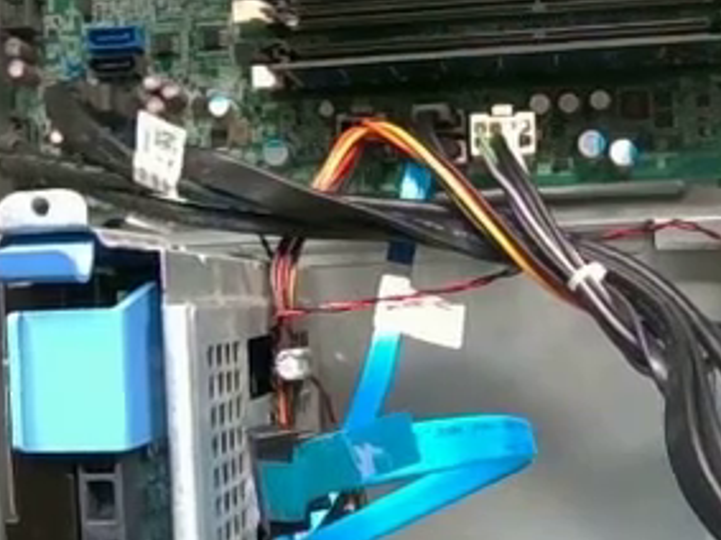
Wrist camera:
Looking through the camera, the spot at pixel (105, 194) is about 27.6 centimeters away.
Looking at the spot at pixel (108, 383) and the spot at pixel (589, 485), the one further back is the spot at pixel (589, 485).
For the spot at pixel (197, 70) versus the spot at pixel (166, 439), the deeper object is the spot at pixel (197, 70).
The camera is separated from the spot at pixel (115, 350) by 18.7 centimeters.
